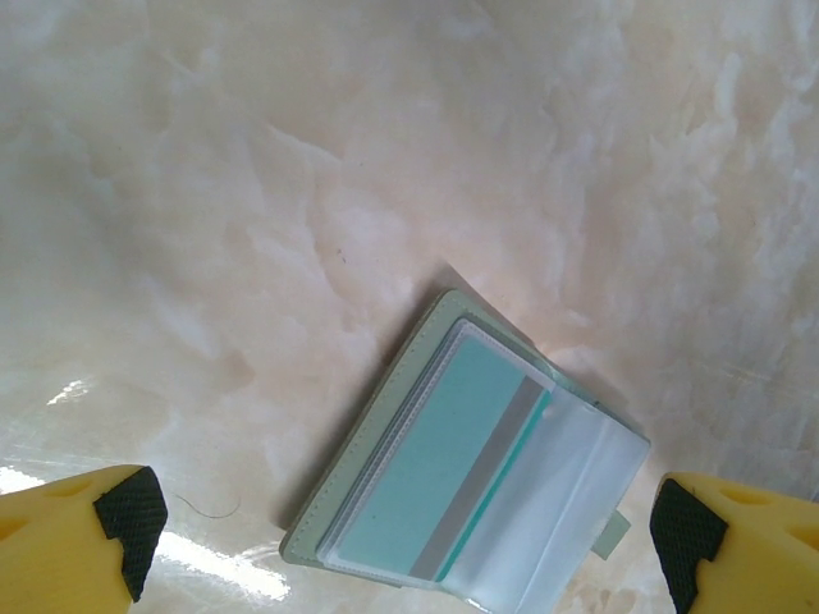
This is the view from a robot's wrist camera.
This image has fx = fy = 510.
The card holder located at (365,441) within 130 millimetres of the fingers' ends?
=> yes
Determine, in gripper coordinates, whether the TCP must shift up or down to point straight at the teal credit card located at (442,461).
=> down
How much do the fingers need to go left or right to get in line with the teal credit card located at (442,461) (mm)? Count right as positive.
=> 13
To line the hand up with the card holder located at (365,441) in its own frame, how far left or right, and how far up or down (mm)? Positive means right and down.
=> -13, 39
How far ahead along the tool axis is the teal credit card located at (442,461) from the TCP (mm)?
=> 68
